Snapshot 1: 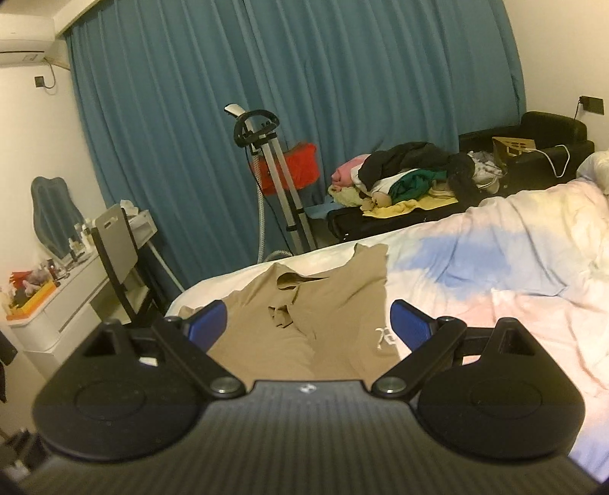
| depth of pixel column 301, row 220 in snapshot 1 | 1.4 m |
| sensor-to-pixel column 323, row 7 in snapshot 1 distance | 1.3 m |
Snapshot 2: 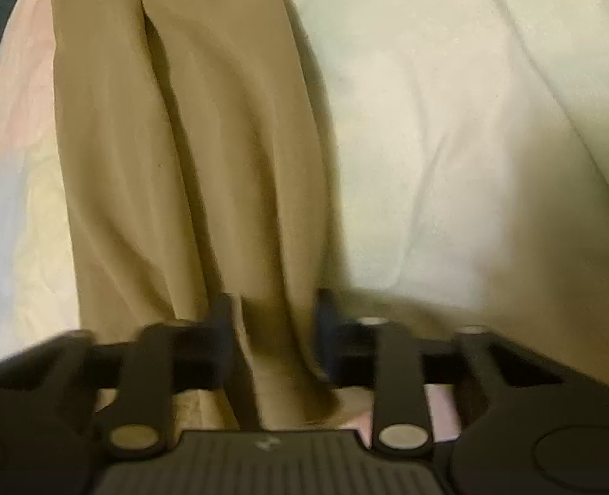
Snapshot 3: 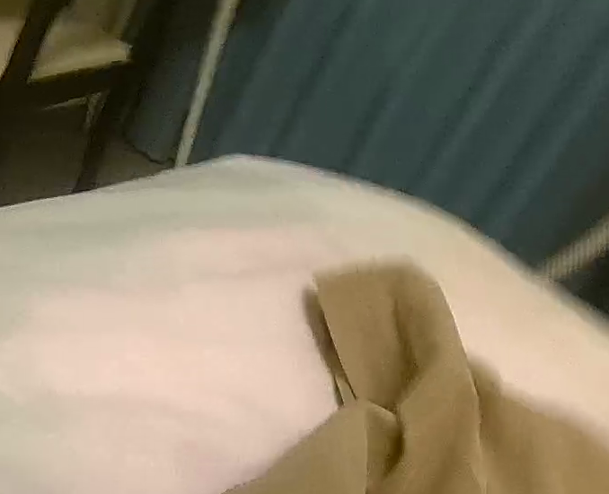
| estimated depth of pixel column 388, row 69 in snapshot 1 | 1.4 m |
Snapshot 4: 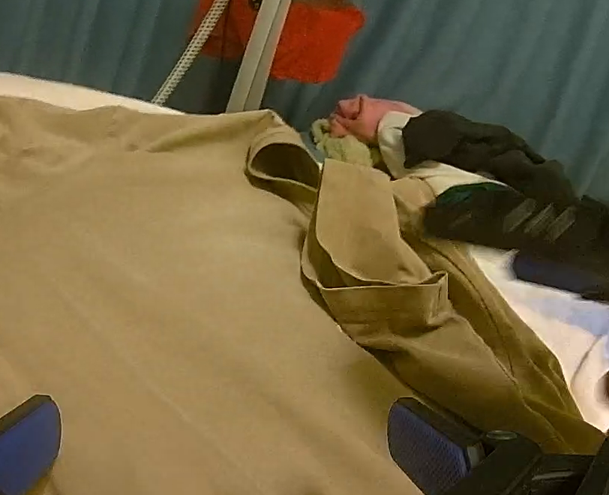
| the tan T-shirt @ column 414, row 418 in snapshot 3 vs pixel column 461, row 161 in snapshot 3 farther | pixel column 461, row 161 in snapshot 3 |
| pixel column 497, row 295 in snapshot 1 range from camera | 0.4 m |
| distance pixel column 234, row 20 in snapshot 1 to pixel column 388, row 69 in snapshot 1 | 1.0 m |
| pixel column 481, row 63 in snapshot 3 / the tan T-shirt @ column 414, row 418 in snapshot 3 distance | 1.4 m |
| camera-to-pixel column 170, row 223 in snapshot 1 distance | 1.9 m |
